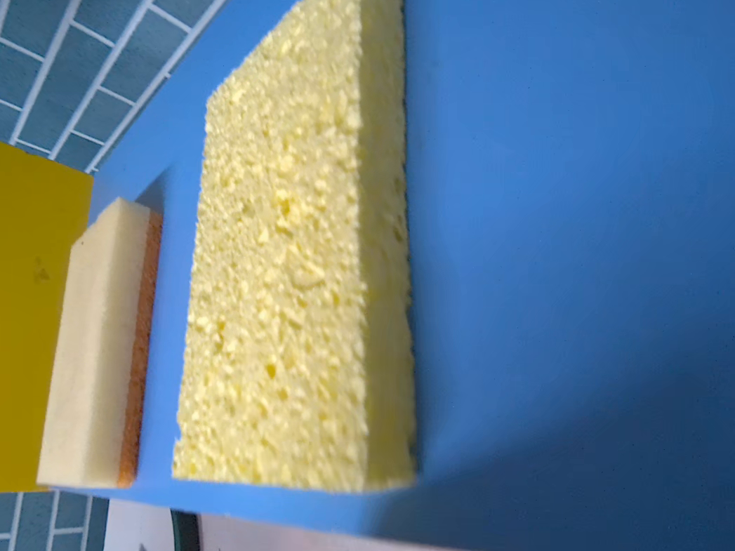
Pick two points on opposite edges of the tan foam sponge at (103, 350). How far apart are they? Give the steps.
True size ≈ 11.4 cm
Edges: (84, 487), (124, 201)
Apparent size = √((124 - 84)² + (487 - 201)²) = 289 px
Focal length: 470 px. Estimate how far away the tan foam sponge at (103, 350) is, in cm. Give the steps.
Distance from the camera = focal length × true size / apparent size = 470 × 11.4 / 289 = 18.5 cm
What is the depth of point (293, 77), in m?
0.125
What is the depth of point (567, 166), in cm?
8.2
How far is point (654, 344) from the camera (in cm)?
6.8
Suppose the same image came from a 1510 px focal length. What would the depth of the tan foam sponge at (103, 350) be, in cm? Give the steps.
Distance from the camera = focal length × true size / apparent size = 1510 × 11.4 / 289 = 59.6 cm
